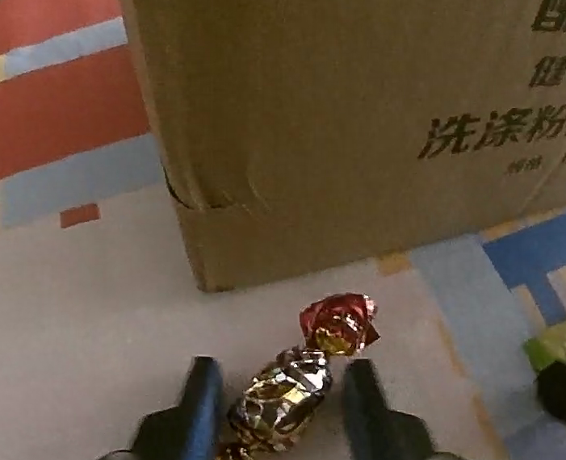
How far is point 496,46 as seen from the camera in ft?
0.261

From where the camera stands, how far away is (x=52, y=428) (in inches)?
4.57

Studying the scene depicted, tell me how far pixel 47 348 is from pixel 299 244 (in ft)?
0.256

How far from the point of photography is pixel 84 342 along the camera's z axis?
130 millimetres

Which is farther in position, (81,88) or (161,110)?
(81,88)

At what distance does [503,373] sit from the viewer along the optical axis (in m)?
0.128

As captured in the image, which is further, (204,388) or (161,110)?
(204,388)

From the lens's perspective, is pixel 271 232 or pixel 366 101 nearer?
pixel 366 101

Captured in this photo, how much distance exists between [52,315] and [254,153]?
8.7cm

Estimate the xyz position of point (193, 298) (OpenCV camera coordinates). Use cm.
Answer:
(-2.5, 1.9, 13.8)

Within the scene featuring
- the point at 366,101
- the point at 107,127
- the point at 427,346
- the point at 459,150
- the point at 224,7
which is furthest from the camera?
the point at 107,127

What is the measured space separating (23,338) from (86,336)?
21 millimetres

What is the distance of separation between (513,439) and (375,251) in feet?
0.220

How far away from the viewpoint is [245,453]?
0.104 m

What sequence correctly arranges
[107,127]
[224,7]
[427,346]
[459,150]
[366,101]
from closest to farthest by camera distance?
1. [224,7]
2. [366,101]
3. [459,150]
4. [427,346]
5. [107,127]

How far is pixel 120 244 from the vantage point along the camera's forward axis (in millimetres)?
148

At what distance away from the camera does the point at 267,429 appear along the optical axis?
0.102 m

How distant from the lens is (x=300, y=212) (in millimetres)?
110

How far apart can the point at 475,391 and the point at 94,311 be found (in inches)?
4.35

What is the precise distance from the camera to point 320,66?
0.245 feet

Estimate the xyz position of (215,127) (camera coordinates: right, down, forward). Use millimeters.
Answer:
(-11, -17, 80)

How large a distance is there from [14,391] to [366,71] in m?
0.123

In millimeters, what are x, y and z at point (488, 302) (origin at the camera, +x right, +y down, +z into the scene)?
(62, 21, 140)
